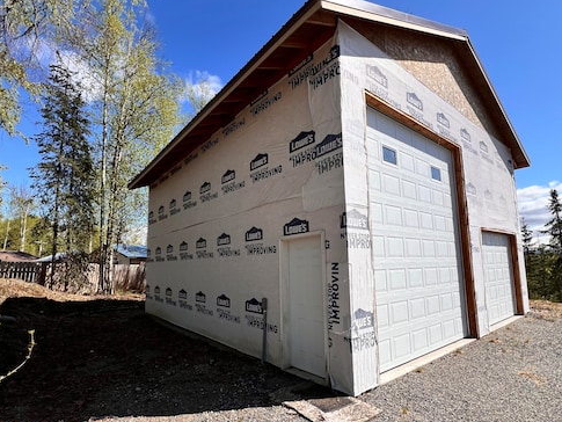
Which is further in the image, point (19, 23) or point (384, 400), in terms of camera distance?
point (19, 23)

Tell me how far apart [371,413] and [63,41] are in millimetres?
7565

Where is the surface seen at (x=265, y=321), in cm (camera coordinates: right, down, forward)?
(-25, 195, 520)

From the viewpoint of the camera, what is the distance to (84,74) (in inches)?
574

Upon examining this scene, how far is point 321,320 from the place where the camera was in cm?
428

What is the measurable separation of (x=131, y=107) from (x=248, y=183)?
12.5 meters

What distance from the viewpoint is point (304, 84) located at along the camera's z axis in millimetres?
4914

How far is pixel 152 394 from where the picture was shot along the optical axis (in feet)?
13.3

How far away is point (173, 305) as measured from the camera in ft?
29.1

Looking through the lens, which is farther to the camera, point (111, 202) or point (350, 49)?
point (111, 202)

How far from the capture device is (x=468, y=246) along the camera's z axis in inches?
257

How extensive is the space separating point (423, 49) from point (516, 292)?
24.3ft

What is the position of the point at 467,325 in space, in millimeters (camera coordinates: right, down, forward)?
(4108, 2522, 6338)

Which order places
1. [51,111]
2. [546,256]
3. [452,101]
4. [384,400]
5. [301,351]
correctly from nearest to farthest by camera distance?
[384,400], [301,351], [452,101], [51,111], [546,256]

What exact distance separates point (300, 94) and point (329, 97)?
28.8 inches

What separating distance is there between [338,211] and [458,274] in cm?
415

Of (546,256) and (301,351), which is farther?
(546,256)

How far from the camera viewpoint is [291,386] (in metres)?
4.05

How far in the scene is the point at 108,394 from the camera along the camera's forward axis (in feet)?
13.5

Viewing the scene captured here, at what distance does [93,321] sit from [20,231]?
36.5m

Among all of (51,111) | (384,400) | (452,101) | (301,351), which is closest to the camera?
(384,400)

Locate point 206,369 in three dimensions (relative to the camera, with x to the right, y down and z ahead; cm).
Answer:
(-123, 267, 499)

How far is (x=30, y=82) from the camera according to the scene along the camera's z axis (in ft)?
22.6
